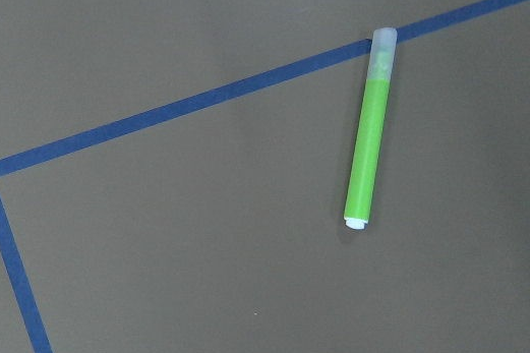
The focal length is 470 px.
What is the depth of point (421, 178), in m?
0.324
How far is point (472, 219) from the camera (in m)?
0.326
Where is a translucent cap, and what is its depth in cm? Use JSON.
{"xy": [384, 41], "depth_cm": 31.5}
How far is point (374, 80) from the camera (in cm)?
31.4
